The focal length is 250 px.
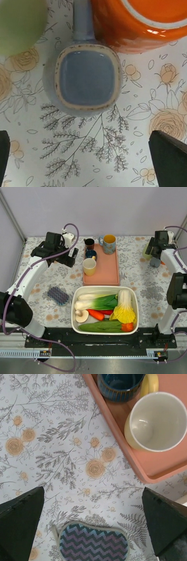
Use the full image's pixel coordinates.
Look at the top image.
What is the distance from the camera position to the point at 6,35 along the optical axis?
174mm

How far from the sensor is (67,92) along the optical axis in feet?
0.528

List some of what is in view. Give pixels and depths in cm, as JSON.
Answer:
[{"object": "small blue-grey mug", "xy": [87, 78], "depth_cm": 16.2}]

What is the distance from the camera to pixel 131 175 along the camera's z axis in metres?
0.262

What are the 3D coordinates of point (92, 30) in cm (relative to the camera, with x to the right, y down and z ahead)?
(-0.1, -4.4, 17.9)

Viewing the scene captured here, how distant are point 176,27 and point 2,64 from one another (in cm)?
15.8

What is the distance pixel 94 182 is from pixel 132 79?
0.112 meters

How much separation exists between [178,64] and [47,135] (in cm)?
14.9

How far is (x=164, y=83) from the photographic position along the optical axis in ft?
0.852

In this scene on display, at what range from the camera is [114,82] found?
16.4cm

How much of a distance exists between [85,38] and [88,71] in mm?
25

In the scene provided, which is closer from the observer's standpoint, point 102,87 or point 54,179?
point 102,87

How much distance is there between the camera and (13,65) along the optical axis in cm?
24.1

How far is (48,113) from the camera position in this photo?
0.813 feet

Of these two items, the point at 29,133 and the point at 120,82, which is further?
the point at 29,133

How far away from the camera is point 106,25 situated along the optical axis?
0.647 ft

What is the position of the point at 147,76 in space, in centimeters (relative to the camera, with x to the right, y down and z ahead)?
(5.3, -1.6, 25.7)

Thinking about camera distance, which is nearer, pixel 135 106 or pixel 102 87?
pixel 102 87
